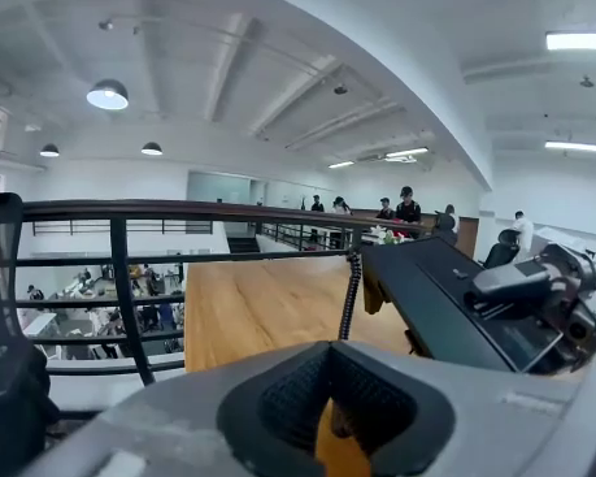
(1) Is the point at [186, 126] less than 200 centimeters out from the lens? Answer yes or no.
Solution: No
